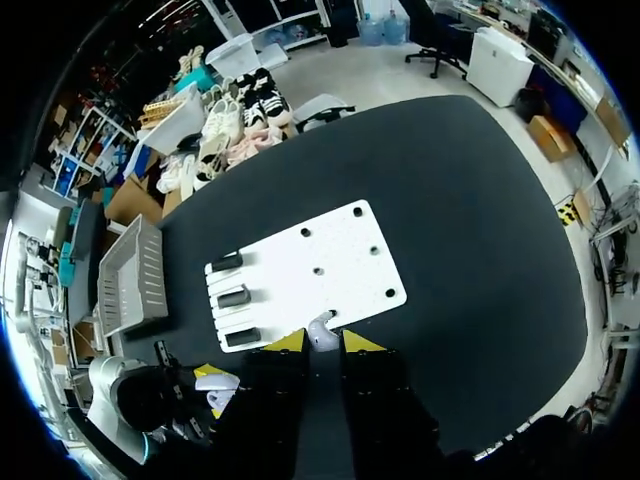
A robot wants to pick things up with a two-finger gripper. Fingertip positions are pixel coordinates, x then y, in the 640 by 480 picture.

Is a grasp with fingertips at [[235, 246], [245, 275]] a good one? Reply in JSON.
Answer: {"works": true}

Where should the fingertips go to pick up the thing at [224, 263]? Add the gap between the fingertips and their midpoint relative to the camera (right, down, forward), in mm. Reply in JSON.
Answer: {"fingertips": [[230, 252], [232, 276]], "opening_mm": 40, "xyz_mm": [-149, 21, 316]}

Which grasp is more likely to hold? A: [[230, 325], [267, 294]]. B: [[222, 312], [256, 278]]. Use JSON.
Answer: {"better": "B", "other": "slips"}

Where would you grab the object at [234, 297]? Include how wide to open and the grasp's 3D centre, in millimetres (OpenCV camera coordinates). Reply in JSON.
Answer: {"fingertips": [[236, 285], [243, 312]], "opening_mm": 43, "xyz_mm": [-129, 73, 299]}

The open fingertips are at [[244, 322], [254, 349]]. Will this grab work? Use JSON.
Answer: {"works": true}

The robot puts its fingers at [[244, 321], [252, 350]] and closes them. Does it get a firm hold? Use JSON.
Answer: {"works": true}

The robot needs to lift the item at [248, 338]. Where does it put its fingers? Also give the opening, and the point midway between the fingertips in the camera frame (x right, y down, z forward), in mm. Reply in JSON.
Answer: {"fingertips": [[245, 322], [253, 348]], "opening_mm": 42, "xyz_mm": [-112, 126, 283]}

